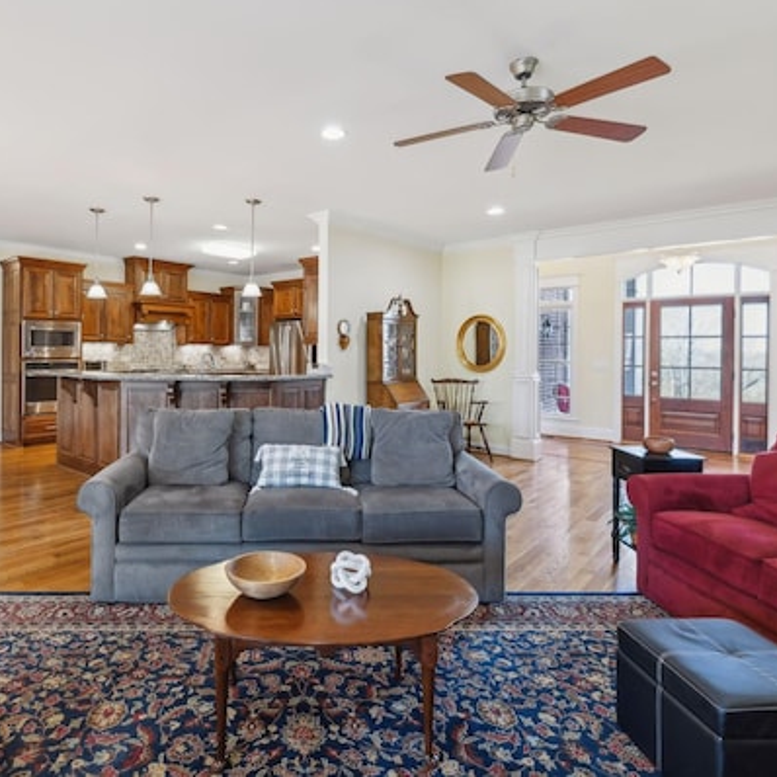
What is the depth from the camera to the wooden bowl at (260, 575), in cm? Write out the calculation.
Opposite edges: (223, 569), (307, 569)
Real size across the line of sight ≈ 29.7 cm
Size in pixels = 307 − 223 = 84 px
Focal length ≈ 570 px
Distance from the camera = focal length × real size / size in pixels = 570 × 29.7 / 84 = 201.5 cm
